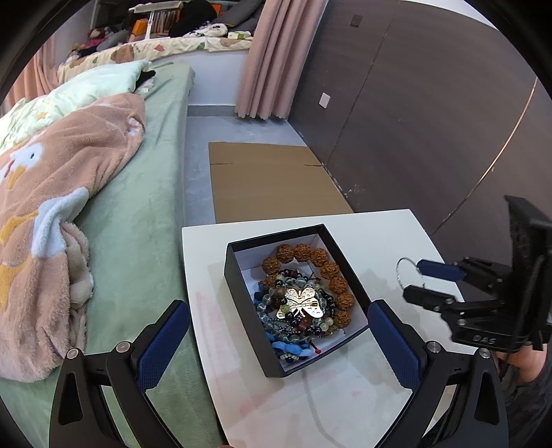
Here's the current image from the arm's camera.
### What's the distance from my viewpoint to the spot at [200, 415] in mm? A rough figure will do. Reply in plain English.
In this image, the depth of the spot at [200, 415] is roughly 130 mm.

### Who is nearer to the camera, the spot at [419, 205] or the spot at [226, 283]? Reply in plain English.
In the depth comparison of the spot at [419, 205] and the spot at [226, 283], the closer one is the spot at [226, 283].

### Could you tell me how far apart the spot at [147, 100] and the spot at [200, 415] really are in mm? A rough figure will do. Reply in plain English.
Straight-line distance, the spot at [147, 100] to the spot at [200, 415]: 763 mm.

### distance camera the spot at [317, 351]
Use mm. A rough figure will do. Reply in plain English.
The camera is separated from the spot at [317, 351] by 160 mm.

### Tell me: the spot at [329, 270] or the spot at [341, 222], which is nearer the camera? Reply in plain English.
Checking the spot at [329, 270] against the spot at [341, 222], the one with less depth is the spot at [329, 270].

